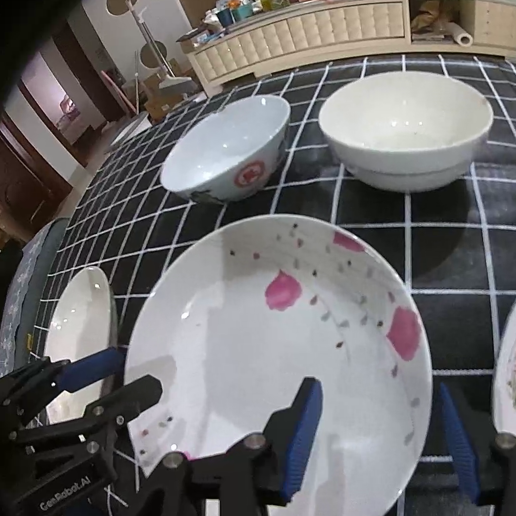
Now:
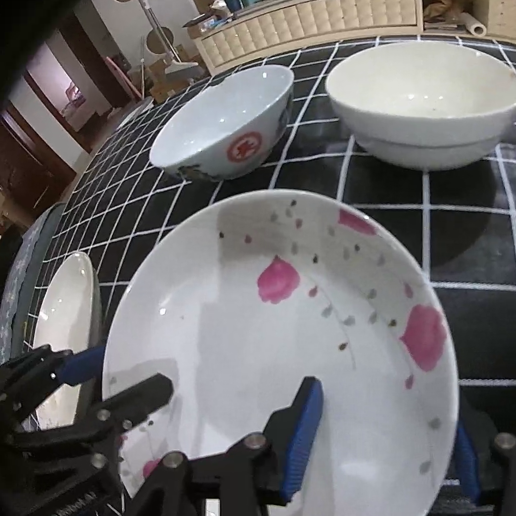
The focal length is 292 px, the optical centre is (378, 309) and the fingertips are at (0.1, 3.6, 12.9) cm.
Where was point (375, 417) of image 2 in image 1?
[367, 402]
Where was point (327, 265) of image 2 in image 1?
[324, 277]
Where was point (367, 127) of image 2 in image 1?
[355, 160]
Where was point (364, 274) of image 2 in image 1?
[356, 284]
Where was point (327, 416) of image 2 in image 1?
[325, 407]
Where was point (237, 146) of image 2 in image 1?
[243, 174]
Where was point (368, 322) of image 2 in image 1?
[360, 324]
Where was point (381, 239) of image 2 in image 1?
[368, 256]
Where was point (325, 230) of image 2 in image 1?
[323, 248]
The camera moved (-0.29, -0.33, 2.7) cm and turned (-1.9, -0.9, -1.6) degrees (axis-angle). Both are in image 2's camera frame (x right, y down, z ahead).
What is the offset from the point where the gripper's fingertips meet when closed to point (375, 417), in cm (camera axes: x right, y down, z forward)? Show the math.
Match in image 1: (367, 402)
Lens distortion: small
With the camera's turn undone = (367, 402) rotated by (1.9, 0.9, 1.6) degrees = (369, 391)
Shift in y = 391 - 417 = -26 px
Pixels from centre = 391 - 309 = 82 px
Depth = (focal length × move down - pixels from centre × move ahead) / shift = (292 × (-0.33) - 82 × 2.7) / (-26) = (-96.36 - 221.4) / (-26) = -317.76 / (-26) = 12.2 cm
Right of the camera ≈ -0.1 cm
Down from the camera ≈ 4.8 cm
From the fingertips = (right, down, depth) - fingertips = (-0.1, 4.8, 12.2) - (0.1, 3.6, 12.9) = (-0.2, 1.2, -0.7) cm
Would closing now pinch that exact spot? yes
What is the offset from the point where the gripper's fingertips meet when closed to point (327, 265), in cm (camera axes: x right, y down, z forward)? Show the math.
Match in image 1: (324, 277)
Lens distortion: small
With the camera's turn undone = (324, 277) rotated by (1.9, 0.9, 1.6) degrees = (330, 266)
Shift in x = 330 - 327 = 3 px, too small to triangulate
Depth ≈ 13.6 cm
Right of the camera = (x - centre x) × depth / focal length = (327 - 378) × 13.6 / 292 = -2.4 cm
Down from the camera = (y - centre y) × depth / focal length = (265 - 309) × 13.6 / 292 = -2.0 cm
From the fingertips = (right, down, depth) - fingertips = (-2.4, -2.0, 13.6) - (0.1, 3.6, 12.9) = (-2.5, -5.6, 0.7) cm
Would closing now pinch that exact spot? no
